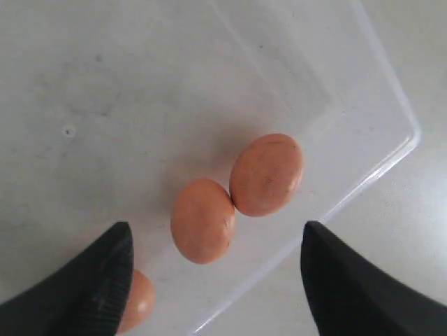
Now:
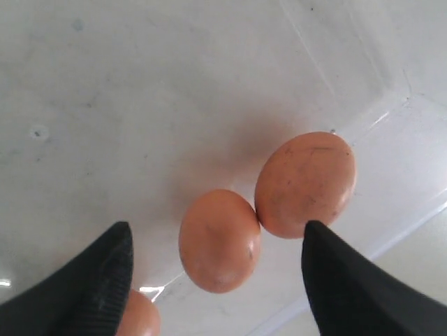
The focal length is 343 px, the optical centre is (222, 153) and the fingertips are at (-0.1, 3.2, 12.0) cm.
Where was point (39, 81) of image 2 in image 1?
[70, 95]
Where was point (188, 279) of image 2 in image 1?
[179, 254]
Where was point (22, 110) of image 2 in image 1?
[57, 115]
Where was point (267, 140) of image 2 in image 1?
[237, 141]
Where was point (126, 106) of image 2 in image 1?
[131, 115]
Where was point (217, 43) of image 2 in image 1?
[196, 69]
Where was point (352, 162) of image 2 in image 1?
[298, 153]
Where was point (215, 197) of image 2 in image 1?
[198, 184]
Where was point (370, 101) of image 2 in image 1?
[315, 114]
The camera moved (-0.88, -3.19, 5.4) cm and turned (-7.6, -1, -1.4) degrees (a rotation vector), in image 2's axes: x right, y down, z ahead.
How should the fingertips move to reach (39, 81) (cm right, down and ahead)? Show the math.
In image 1: (70, 95)
Lens distortion: small
With the camera's turn undone = (70, 95) rotated by (7.6, 1, 1.4) degrees = (74, 44)
Shift in y = 44 - 81 = -37 px
Pixels from centre = 44 - 153 = -109 px
Depth = (focal length * move down - pixels from centre * move ahead) / shift = (343 * (-3.19) - (-109) * 5.4) / (-37) = (-1094.17 - (-588.6)) / (-37) = -505.57 / (-37) = 13.7 cm
Right of the camera = (x - centre x) * depth / focal length = (39 - 222) * 13.7 / 343 = -7.3 cm
Down from the camera = (y - centre y) * depth / focal length = (81 - 153) * 13.7 / 343 = -2.9 cm
Offset = (right, down, depth) - fingertips = (-7.3, -2.9, 13.7) - (-0.1, 3.2, 12.0) = (-7.2, -6.1, 1.7) cm
Would closing now pinch that exact spot? no
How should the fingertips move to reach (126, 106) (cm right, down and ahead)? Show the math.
In image 1: (131, 115)
Lens distortion: small
With the camera's turn undone = (131, 115) rotated by (7.6, 1, 1.4) degrees = (137, 66)
Shift in y = 66 - 106 = -40 px
Pixels from centre = 66 - 153 = -87 px
Depth = (focal length * move down - pixels from centre * move ahead) / shift = (343 * (-3.19) - (-87) * 5.4) / (-40) = (-1094.17 - (-469.8)) / (-40) = -624.37 / (-40) = 15.6 cm
Right of the camera = (x - centre x) * depth / focal length = (126 - 222) * 15.6 / 343 = -4.4 cm
Down from the camera = (y - centre y) * depth / focal length = (106 - 153) * 15.6 / 343 = -2.1 cm
Offset = (right, down, depth) - fingertips = (-4.4, -2.1, 15.6) - (-0.1, 3.2, 12.0) = (-4.3, -5.3, 3.6) cm
Would closing now pinch that exact spot? no
